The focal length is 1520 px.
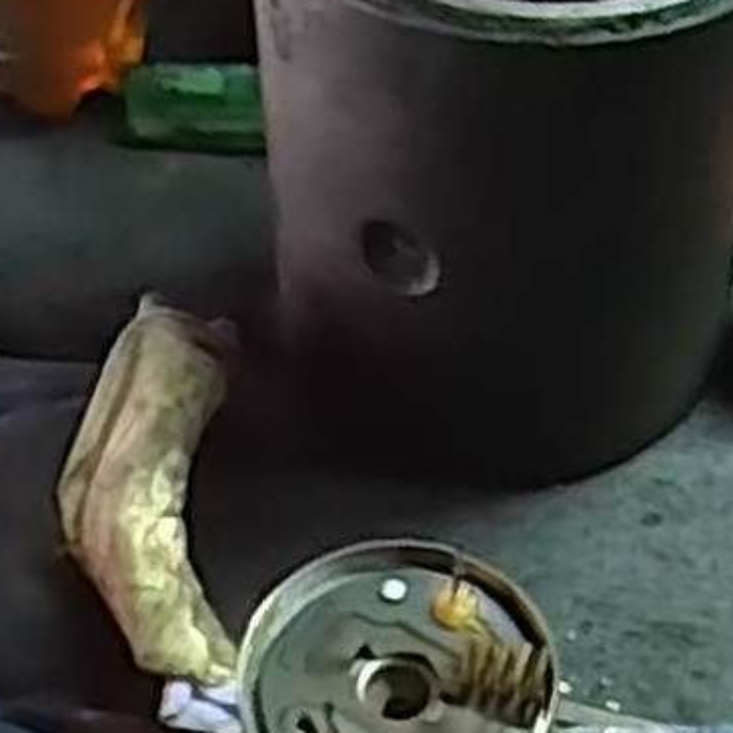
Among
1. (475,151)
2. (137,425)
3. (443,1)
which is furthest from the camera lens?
(137,425)

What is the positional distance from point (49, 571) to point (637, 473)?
5.33 inches

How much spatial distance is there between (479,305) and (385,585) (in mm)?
81

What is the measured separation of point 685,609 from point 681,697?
20mm

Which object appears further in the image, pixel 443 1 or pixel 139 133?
pixel 139 133

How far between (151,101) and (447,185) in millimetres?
173

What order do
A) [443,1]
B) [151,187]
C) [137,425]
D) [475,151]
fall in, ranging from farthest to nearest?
[151,187] → [137,425] → [475,151] → [443,1]

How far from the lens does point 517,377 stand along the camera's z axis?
0.33 meters

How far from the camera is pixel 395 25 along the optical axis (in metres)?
0.27

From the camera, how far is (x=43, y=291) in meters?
0.42

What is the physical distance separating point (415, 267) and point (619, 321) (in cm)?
4.8

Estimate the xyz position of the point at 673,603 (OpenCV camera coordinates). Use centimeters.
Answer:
(6.9, 5.3, 33.6)

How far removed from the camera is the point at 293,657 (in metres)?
0.25

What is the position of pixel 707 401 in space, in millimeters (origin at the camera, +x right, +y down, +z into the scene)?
(86, 9, 376)

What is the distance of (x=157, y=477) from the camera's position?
0.31 m

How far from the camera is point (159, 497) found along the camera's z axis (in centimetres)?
31.0

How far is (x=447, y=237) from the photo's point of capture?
0.995ft

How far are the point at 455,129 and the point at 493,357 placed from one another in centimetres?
6.3

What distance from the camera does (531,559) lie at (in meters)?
0.34

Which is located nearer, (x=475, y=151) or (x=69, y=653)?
(x=475, y=151)

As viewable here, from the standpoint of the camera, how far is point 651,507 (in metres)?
0.35

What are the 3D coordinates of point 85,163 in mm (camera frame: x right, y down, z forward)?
(-79, -58, 439)
